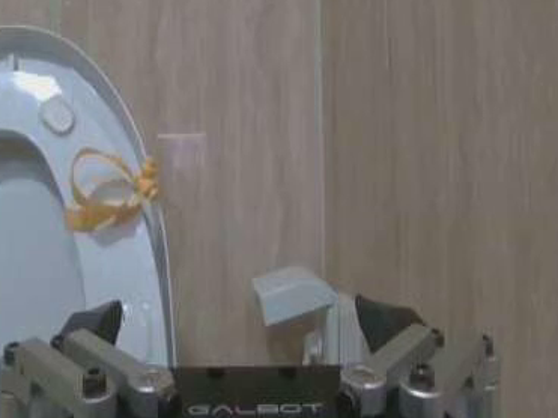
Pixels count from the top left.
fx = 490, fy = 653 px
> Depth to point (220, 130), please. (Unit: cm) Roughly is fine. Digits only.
85
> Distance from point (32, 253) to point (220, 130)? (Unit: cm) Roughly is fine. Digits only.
39
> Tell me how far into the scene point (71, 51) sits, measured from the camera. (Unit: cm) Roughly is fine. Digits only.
57
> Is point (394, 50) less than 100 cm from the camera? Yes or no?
Yes
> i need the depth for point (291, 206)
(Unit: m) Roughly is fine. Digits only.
0.88
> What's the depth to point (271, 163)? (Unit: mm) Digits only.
877
